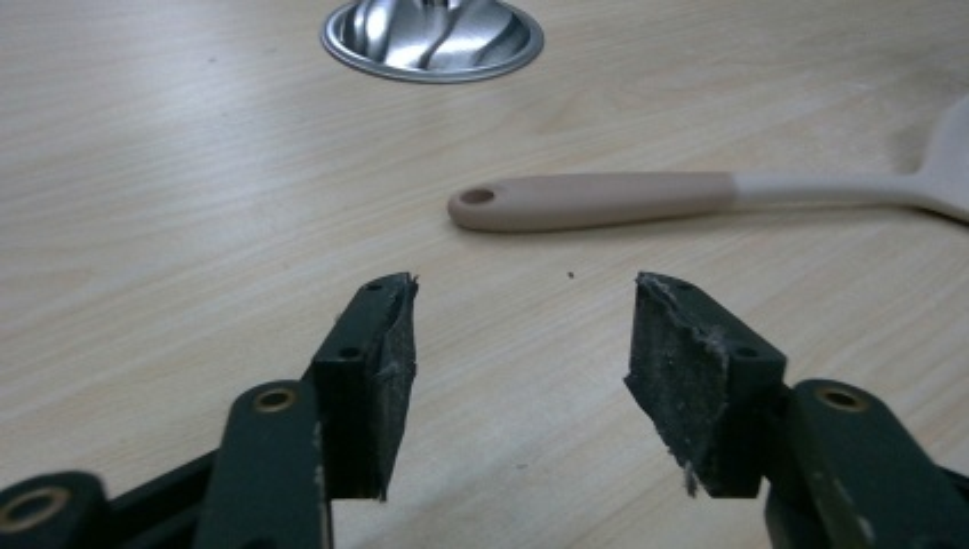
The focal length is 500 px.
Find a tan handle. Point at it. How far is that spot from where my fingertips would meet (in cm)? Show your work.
Where the fingertips would meet: at (527, 307), depth ≈ 11.4 cm
Tan handle: at (547, 202), depth ≈ 20.0 cm
Forward = object depth - fingertip depth = 20.0 - 11.4 = 8.6 cm
Right of the fingertips ≈ 1.6 cm
Down from the fingertips ≈ -3.7 cm
Distance = √(forward² + right² + down²) = √(8.6² + 1.6² + (-3.7)²) = 9.5 cm
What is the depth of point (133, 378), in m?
0.151
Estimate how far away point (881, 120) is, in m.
0.303
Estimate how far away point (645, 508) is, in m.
0.136
